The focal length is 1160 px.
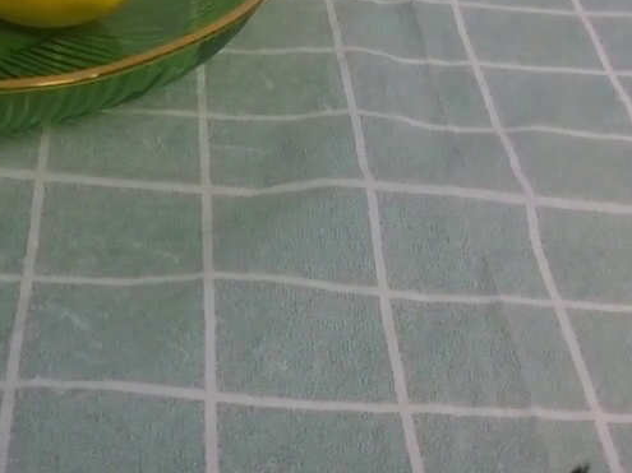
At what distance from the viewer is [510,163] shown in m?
0.364

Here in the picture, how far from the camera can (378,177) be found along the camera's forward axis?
34.9cm

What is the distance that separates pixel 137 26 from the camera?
1.294ft

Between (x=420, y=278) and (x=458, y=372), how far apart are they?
0.110ft

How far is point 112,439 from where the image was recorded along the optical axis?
26.2 cm

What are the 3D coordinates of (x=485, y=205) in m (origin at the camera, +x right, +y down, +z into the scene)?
(0.049, -0.009, 0.347)

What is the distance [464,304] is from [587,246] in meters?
0.047

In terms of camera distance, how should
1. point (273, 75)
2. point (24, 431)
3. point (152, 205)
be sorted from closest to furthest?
point (24, 431)
point (152, 205)
point (273, 75)

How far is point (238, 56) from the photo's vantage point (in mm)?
389

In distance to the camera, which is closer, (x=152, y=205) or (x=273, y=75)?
(x=152, y=205)

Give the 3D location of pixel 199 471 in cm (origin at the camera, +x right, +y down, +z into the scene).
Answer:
(-2.6, 5.3, 25.9)

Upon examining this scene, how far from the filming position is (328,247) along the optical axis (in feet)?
1.059

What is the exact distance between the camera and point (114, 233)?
1.033 ft

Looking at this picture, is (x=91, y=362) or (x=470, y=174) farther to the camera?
(x=470, y=174)

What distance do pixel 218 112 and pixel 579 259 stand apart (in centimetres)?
11.6

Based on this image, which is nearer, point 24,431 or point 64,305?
point 24,431

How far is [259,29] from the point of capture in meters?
0.403

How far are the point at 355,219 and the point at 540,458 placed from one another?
8.9 cm

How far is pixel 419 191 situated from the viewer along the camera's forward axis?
0.346 m

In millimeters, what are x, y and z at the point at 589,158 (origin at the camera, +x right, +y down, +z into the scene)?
(83, -24, 371)

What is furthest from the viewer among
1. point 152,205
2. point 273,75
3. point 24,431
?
point 273,75

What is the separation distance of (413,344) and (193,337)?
5.6 centimetres

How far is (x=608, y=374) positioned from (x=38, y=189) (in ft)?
0.528
